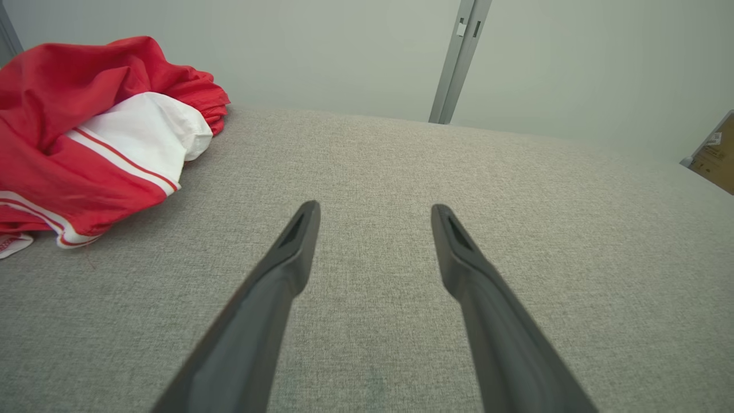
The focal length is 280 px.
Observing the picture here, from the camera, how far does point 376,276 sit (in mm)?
193

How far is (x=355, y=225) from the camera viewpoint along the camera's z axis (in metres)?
0.226

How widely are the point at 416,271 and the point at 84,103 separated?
0.891ft

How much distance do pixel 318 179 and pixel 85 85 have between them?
0.681ft

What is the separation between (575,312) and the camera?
0.637 feet

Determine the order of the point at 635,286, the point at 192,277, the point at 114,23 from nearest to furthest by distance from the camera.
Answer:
the point at 192,277, the point at 635,286, the point at 114,23

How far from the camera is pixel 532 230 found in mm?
250

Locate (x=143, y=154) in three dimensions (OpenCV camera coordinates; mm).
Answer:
(-164, -32, 202)

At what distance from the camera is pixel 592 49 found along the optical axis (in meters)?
0.619

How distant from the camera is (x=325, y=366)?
15.1 centimetres

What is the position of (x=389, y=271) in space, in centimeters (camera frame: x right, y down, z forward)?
(1.7, 5.2, 19.7)

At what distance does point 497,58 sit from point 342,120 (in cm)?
45.6

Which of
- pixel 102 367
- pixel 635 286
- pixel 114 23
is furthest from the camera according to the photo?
pixel 114 23

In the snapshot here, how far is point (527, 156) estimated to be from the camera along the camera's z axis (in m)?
0.371

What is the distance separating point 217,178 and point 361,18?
0.459 m

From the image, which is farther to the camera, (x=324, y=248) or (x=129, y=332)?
(x=324, y=248)

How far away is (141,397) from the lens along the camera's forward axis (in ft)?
0.423

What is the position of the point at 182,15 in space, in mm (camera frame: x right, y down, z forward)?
(-331, -329, 490)

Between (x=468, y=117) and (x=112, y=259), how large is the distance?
28.50 inches

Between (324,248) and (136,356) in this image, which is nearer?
(136,356)

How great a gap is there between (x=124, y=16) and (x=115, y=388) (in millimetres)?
617

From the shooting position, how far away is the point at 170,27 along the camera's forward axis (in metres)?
0.499

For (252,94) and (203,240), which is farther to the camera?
(252,94)
